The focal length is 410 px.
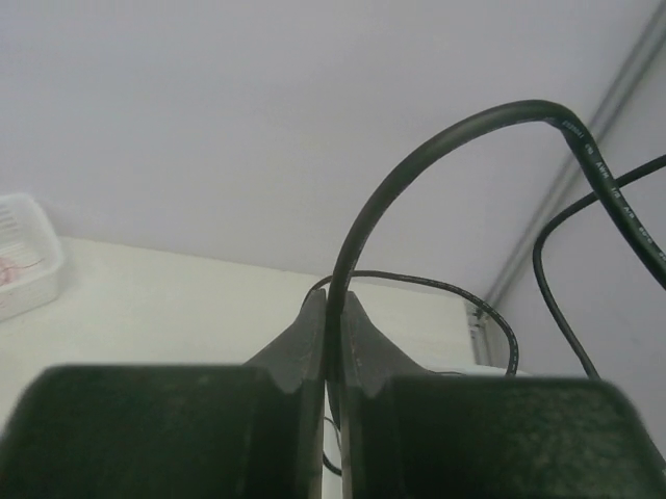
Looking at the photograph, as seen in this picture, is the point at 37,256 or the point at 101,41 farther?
the point at 37,256

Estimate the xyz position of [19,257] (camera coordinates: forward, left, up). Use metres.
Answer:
(0.815, 0.643, -0.023)

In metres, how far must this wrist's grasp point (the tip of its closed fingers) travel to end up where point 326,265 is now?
0.74

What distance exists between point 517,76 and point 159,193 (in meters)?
0.67

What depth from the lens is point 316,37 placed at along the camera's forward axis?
22.80 inches

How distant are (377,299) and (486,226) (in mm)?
283

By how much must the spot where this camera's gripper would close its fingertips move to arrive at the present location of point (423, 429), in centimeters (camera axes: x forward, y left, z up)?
(-12.0, -0.8, 0.4)

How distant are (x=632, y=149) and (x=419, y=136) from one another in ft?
0.99

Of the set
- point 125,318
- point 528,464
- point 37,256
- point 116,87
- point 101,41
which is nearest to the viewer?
point 528,464

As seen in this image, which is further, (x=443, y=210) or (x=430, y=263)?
(x=430, y=263)

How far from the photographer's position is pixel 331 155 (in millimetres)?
704

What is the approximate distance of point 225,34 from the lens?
586 mm

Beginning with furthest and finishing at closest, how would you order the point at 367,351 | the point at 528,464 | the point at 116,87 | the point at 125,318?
the point at 125,318 → the point at 116,87 → the point at 367,351 → the point at 528,464

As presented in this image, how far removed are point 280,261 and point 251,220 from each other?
12.2cm

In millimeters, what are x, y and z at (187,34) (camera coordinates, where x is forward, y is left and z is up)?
(590, 214, 311)

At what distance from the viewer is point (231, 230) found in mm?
845

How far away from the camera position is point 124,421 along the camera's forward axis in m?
0.03

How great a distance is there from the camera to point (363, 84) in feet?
2.02

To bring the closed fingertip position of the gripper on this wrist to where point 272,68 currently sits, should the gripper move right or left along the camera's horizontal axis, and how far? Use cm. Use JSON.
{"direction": "left", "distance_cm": 9.2}

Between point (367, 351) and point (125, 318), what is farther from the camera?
point (125, 318)

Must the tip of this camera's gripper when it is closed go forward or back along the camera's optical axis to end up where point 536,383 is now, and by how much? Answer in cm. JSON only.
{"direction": "back", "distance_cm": 11.7}

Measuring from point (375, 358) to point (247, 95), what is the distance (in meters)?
0.64

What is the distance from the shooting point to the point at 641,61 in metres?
0.56

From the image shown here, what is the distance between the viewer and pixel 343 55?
0.59 m

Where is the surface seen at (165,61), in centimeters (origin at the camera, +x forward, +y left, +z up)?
(61.7, 25.8, 28.4)

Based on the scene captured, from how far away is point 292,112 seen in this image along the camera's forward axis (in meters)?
0.66

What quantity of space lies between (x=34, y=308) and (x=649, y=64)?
1.08 meters
